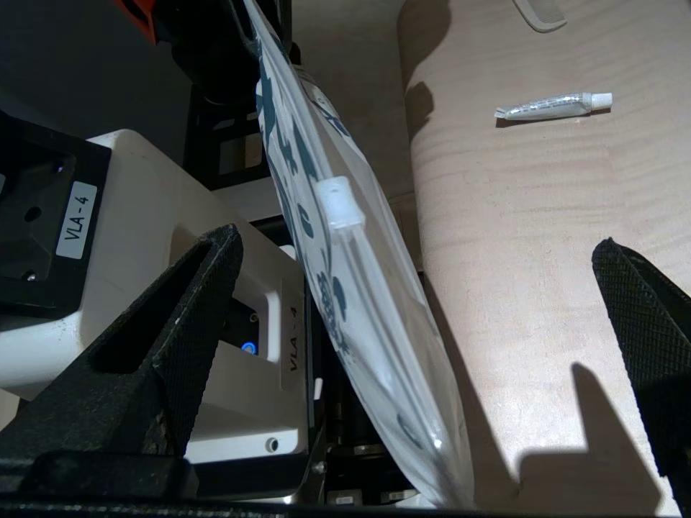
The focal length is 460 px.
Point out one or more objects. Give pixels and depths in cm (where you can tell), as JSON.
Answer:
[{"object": "white comb", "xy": [540, 13]}, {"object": "small toothpaste tube", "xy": [555, 106], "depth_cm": 29.3}, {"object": "bag", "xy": [363, 324]}]

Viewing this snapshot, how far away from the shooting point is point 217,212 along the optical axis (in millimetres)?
337

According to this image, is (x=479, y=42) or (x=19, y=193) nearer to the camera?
(x=19, y=193)

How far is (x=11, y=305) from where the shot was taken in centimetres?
20.0

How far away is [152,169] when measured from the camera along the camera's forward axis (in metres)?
0.278

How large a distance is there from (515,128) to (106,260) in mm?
260

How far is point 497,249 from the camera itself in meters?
0.284

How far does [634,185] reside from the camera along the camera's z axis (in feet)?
0.863

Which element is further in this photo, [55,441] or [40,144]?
[40,144]

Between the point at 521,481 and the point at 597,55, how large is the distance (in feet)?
0.917

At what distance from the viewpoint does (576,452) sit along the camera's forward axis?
0.739 feet

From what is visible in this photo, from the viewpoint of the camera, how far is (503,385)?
252 millimetres

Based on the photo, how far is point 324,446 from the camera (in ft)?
1.409

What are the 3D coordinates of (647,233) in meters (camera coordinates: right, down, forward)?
(0.172, -0.015, 0.250)

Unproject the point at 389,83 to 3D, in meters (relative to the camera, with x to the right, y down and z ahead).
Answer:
(0.136, -0.539, 1.415)

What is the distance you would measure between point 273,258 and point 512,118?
227 mm

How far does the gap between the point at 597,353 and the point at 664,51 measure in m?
0.208

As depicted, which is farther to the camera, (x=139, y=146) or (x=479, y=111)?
(x=479, y=111)
